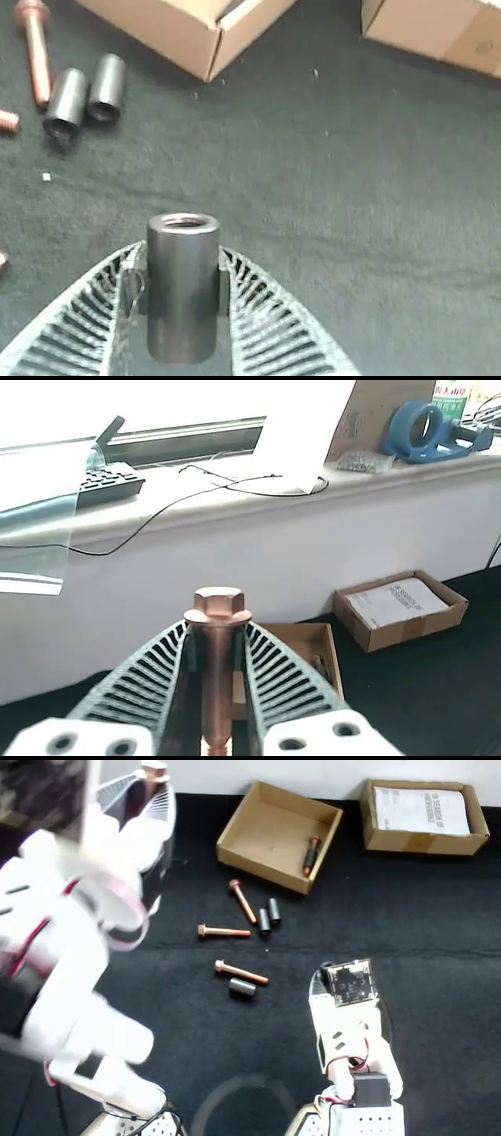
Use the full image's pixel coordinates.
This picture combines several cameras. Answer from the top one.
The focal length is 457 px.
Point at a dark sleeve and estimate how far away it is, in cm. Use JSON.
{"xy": [183, 297], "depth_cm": 11.8}
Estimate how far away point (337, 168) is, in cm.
26.3
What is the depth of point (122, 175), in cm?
23.4
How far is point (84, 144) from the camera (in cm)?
24.0
